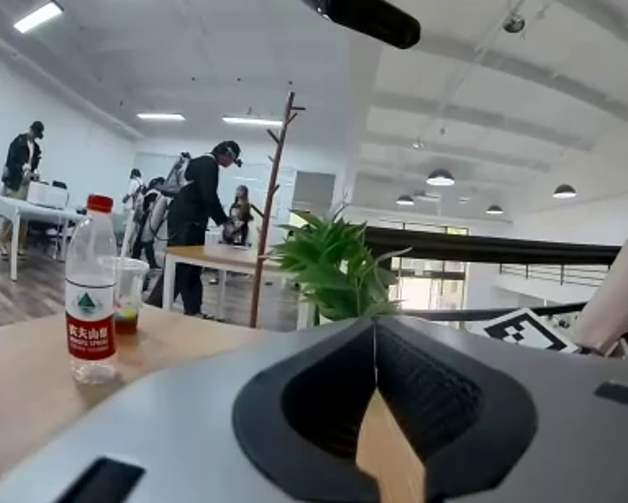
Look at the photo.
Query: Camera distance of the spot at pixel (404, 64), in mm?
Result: 3156 mm.
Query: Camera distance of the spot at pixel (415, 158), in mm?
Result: 6324 mm.
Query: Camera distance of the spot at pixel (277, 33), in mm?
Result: 3012 mm.
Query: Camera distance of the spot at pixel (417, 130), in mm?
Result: 5121 mm.
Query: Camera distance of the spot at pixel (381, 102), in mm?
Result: 4283 mm.
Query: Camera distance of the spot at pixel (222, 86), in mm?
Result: 4844 mm.
